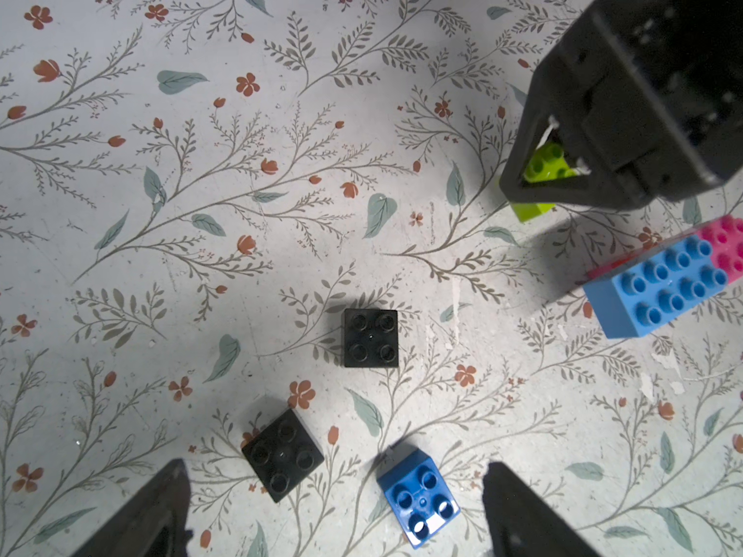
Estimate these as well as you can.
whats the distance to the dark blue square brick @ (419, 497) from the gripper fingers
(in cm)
10.2 cm
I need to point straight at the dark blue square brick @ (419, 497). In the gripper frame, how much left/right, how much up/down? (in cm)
right 3.9 cm, down 8.1 cm
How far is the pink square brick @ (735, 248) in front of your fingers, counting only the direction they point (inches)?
4.4 in
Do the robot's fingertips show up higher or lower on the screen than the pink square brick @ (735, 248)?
lower
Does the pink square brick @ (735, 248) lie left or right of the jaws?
right
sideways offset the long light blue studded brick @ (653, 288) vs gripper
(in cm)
right 16.1 cm
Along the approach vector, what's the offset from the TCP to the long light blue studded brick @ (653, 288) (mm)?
92 mm
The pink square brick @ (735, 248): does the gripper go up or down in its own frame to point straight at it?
up
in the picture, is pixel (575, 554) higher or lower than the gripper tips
lower
